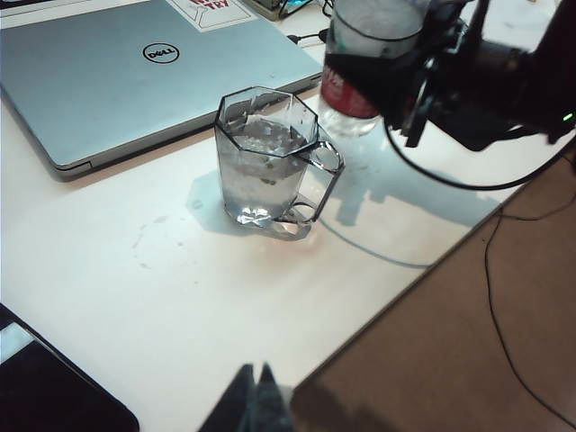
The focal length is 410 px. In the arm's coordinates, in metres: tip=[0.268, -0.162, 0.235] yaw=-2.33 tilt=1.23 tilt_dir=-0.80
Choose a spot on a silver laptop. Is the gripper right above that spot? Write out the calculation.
Silver laptop: at (117, 76)
Spot straight below the gripper: below the image
Gap right in the image ≈ -0.167 m
Gap up in the image ≈ 0.362 m
Image right, in the arm's axes = (cos(yaw), sin(yaw)) = (cos(-2.33), sin(-2.33)) = (-0.688, -0.725)
Image up, in the arm's axes = (-sin(yaw), cos(yaw)) = (0.725, -0.688)
Move = gap right × image right + gap up × image up = -0.167 × (-0.688, -0.725) + 0.362 × (0.725, -0.688) = (0.377, -0.128) m
New position = tip + move = (0.268, -0.162) + (0.377, -0.128) = (0.645, -0.290) m
Distance to move = √(0.377² + (-0.128)²) = 0.398 m
Lined up (within 0.02 m)? 0.398 ≥ 0.02, so no
